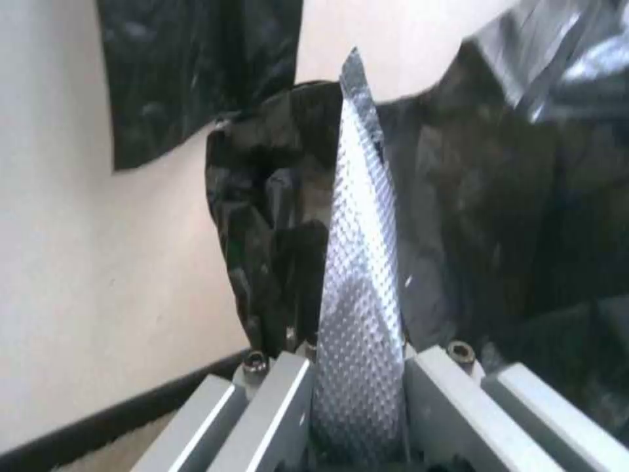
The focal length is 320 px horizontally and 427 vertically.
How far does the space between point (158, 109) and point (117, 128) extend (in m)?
0.04

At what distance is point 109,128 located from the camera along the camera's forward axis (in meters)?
0.35

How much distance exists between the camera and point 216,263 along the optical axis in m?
0.53

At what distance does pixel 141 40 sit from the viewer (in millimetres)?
305

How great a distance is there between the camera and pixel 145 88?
328 millimetres

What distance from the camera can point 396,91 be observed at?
61.4 centimetres

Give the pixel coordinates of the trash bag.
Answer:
(282,275)

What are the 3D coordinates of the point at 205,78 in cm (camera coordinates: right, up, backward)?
(-12.5, 13.8, -36.6)

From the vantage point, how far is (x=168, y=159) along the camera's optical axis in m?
0.41

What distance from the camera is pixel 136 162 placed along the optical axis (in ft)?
1.22

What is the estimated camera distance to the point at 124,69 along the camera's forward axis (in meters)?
0.31

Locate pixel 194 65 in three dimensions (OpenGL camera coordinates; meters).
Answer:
(-0.132, 0.144, -0.354)

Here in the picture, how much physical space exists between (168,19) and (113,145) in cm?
12.4

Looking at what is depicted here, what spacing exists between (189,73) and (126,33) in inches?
2.66
